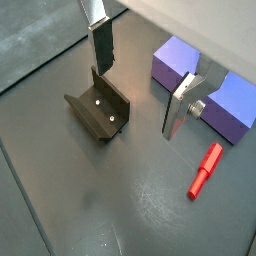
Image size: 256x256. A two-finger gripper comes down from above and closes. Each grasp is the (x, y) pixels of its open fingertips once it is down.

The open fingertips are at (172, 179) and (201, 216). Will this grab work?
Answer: No

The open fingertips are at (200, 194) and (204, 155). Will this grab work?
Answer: No

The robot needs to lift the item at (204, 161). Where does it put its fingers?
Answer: [[193, 161], [214, 182]]

